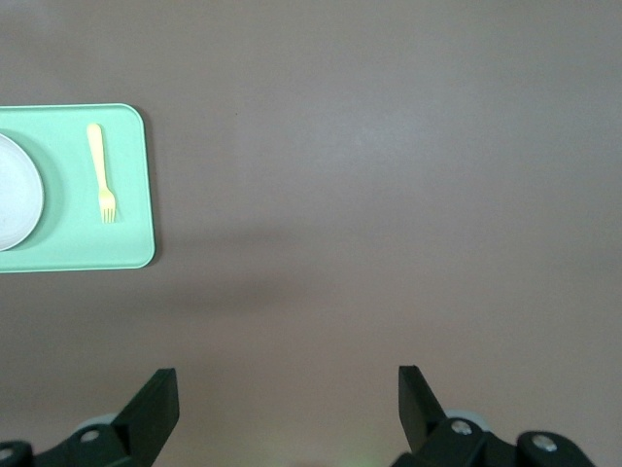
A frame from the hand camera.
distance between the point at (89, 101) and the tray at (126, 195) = 16 cm.
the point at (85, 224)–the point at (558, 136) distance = 80 cm.
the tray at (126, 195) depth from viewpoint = 61 cm.
